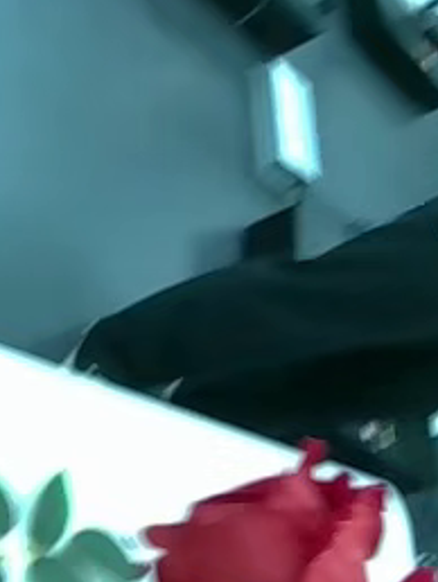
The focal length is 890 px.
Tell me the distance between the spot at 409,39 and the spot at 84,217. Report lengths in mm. 2131 millimetres
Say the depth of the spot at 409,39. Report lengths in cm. 352.8 centimetres
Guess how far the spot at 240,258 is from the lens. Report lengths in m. 2.325 metres
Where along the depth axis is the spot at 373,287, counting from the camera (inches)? 44.6 inches
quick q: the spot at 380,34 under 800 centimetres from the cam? yes
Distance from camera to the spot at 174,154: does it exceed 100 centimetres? yes
